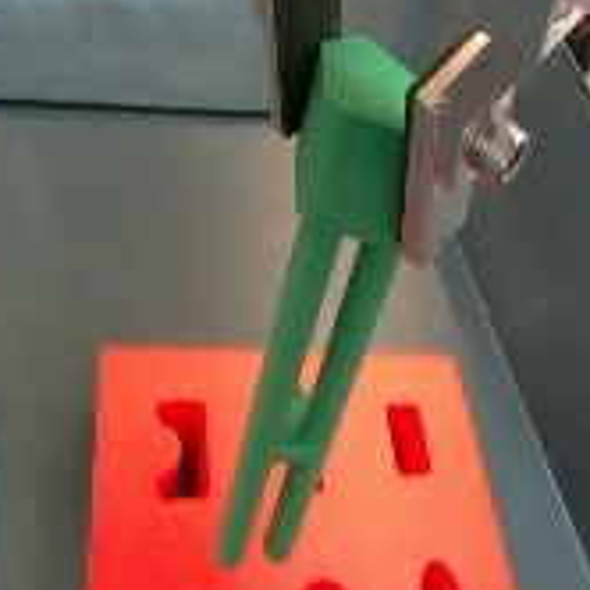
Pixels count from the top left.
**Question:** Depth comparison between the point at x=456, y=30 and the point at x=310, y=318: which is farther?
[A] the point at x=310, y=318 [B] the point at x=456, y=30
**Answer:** [B]

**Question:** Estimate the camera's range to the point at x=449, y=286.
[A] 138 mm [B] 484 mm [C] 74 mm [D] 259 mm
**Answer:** [B]

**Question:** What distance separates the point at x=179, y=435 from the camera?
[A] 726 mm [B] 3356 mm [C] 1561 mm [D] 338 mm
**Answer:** [D]

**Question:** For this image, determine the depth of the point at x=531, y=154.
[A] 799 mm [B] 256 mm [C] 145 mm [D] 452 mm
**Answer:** [D]

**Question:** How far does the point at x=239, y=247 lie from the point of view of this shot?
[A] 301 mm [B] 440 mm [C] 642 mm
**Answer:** [B]

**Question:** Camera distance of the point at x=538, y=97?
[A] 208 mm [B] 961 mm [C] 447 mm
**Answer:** [C]

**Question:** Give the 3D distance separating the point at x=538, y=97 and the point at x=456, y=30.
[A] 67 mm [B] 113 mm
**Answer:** [B]

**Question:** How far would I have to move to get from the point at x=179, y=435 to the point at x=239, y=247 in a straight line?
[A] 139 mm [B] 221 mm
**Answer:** [A]

